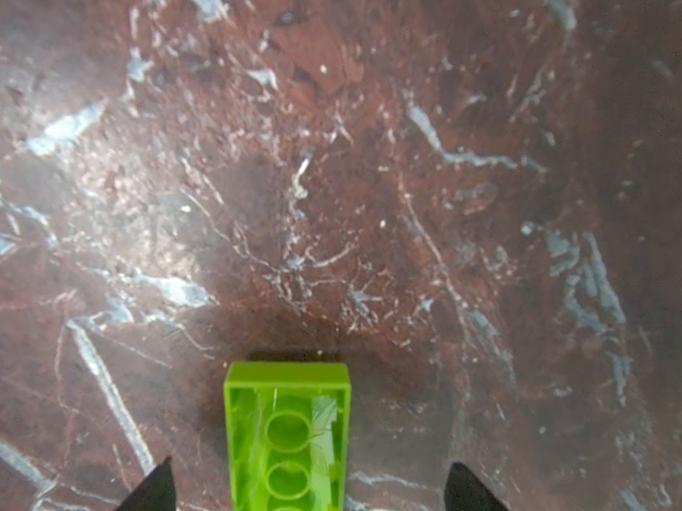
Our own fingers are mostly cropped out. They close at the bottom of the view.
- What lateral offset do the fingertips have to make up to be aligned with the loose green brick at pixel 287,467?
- Looks like 7 mm left.
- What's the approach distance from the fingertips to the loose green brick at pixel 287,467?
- It's 7 mm.
